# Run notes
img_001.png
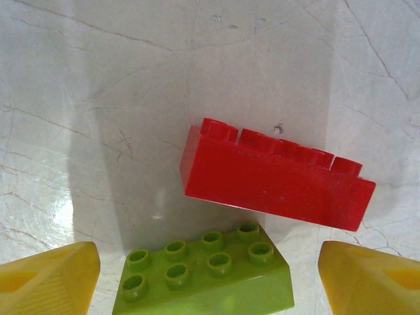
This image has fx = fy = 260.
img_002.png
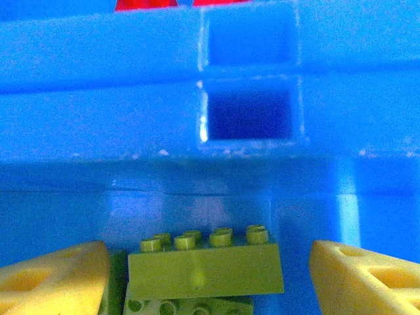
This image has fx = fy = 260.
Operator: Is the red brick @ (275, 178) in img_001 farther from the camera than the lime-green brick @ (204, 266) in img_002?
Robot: no
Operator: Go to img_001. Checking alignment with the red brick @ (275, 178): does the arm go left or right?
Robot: right
